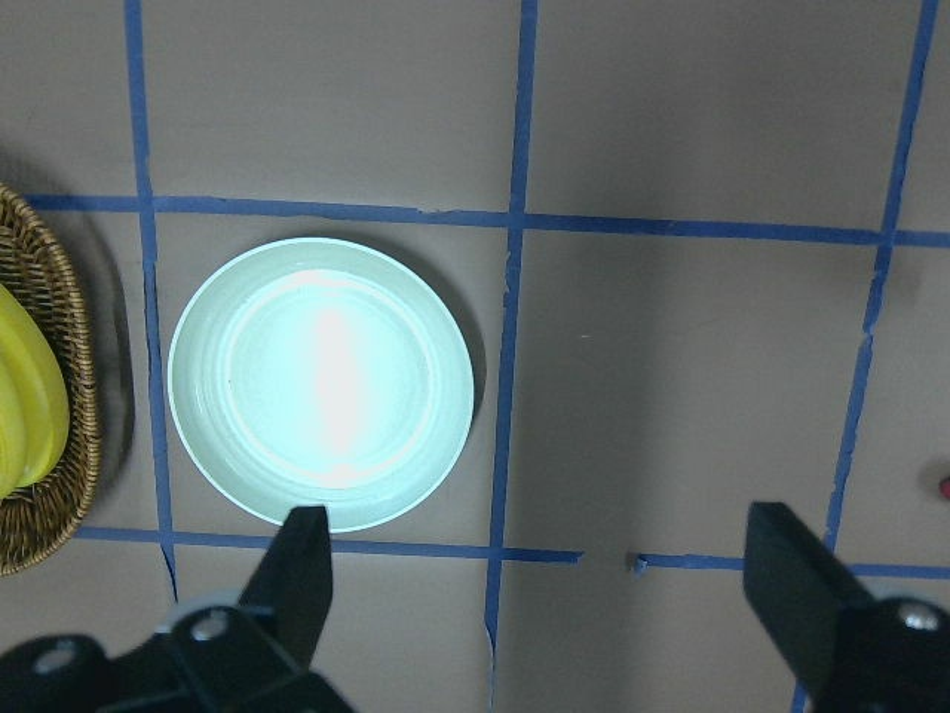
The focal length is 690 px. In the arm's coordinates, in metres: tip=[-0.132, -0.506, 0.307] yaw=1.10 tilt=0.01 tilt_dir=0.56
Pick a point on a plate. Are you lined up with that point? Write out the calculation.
Plate: pixel (321, 386)
Spot straight below the gripper: (511, 314)
Error right in the image ≈ -0.128 m
Error up in the image ≈ -0.047 m
Image right, in the arm's axes = (cos(yaw), sin(yaw)) = (cos(1.10), sin(1.10)) = (0.454, 0.891)
Image up, in the arm's axes = (-sin(yaw), cos(yaw)) = (-0.891, 0.454)
Move = error right × image right + error up × image up = -0.128 × (0.454, 0.891) + (-0.047) × (-0.891, 0.454) = (-0.016, -0.135) m
Target = tip + move = (-0.132, -0.506) + (-0.016, -0.135) = (-0.148, -0.641) m
Distance to move = √((-0.016)² + (-0.135)²) = 0.136 m
Lined up (within 0.02 m)? 0.136 ≥ 0.02, so no
